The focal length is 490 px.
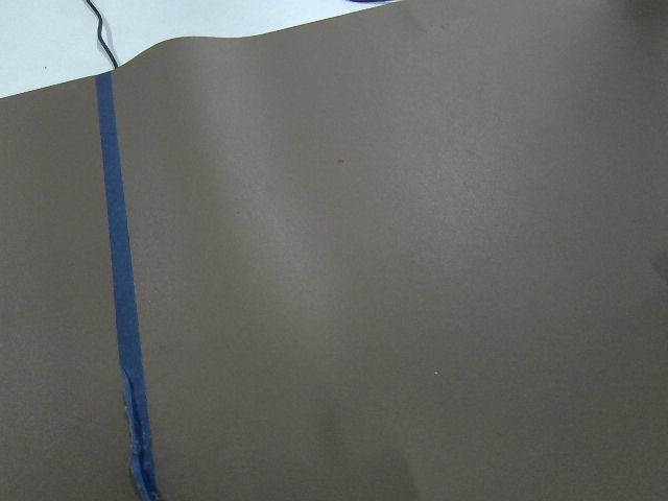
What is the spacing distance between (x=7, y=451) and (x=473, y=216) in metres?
0.233

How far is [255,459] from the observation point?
19.4cm

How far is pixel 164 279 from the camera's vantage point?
0.770ft

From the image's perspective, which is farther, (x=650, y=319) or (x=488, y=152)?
(x=488, y=152)

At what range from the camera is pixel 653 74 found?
0.283m

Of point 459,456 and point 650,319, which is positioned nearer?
point 459,456

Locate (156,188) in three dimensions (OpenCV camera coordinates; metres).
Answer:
(-0.096, -0.035, 0.261)

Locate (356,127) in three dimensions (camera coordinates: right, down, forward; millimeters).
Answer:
(12, -71, 274)

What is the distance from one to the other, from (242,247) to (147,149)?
88mm

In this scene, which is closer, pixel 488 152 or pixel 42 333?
pixel 42 333

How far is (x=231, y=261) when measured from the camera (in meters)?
0.237

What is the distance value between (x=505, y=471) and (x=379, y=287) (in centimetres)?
9.1

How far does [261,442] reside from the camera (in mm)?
197

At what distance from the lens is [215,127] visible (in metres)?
0.279

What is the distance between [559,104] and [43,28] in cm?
50.0

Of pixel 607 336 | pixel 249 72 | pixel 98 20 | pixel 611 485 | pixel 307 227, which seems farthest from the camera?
pixel 98 20

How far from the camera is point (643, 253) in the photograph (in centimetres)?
22.8

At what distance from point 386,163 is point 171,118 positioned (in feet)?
0.423

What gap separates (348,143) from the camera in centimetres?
26.9

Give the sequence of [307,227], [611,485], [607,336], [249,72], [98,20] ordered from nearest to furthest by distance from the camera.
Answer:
[611,485]
[607,336]
[307,227]
[249,72]
[98,20]

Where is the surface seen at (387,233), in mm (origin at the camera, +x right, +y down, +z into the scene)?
(26, -10, 241)

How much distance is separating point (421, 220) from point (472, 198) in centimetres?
3.0

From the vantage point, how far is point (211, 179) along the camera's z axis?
262mm
